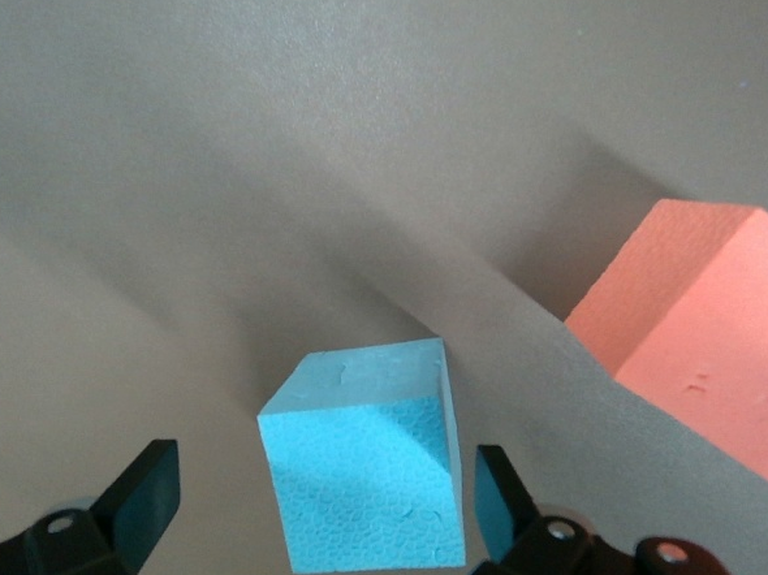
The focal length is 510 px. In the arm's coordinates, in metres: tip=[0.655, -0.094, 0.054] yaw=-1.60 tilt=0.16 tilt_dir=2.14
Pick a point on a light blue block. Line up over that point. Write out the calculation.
Light blue block: pixel (359, 427)
Going straight down, the gripper lands at: (327, 470)
Gap right in the picture ≈ 0.011 m
Gap up in the picture ≈ 0.018 m
Picture right, in the arm's axes = (cos(yaw), sin(yaw)) = (cos(-1.60), sin(-1.60)) = (-0.029, -1.000)
Picture up, in the arm's axes = (-sin(yaw), cos(yaw)) = (1.000, -0.029)
Move = gap right * picture right + gap up * picture up = 0.011 * (-0.029, -1.000) + 0.018 * (1.000, -0.029) = (0.018, -0.012) m
Target = tip + move = (0.655, -0.094) + (0.018, -0.012) = (0.673, -0.106) m
Length of the move = sqrt(0.018^2 + (-0.012)^2) = 0.022 m
Already lined up (within 0.02 m)? 0.022 >= 0.02, so no
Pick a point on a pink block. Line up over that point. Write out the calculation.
Pink block: pixel (674, 319)
Going straight down, the gripper lands at: (327, 470)
Gap right in the picture ≈ 0.099 m
Gap up in the picture ≈ 0.054 m
Picture right, in the arm's axes = (cos(yaw), sin(yaw)) = (cos(-1.60), sin(-1.60)) = (-0.029, -1.000)
Picture up, in the arm's axes = (-sin(yaw), cos(yaw)) = (1.000, -0.029)
Move = gap right * picture right + gap up * picture up = 0.099 * (-0.029, -1.000) + 0.054 * (1.000, -0.029) = (0.051, -0.101) m
Target = tip + move = (0.655, -0.094) + (0.051, -0.101) = (0.706, -0.195) m
Length of the move = sqrt(0.051^2 + (-0.101)^2) = 0.113 m
Already lined up (within 0.02 m)? 0.113 >= 0.02, so no
